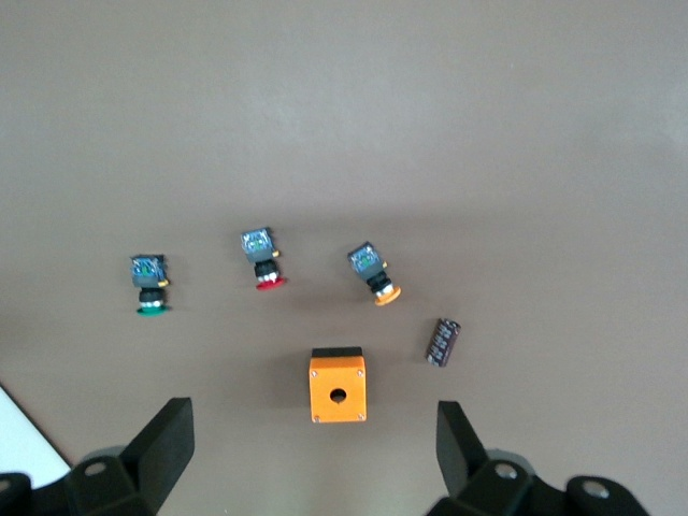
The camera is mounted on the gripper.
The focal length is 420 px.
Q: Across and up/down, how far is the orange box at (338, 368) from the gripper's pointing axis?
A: right by 0.3 centimetres, then down by 12.3 centimetres
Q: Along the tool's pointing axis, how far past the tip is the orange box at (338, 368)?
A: 36.1 centimetres
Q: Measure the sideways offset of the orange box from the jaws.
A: right by 0.3 centimetres
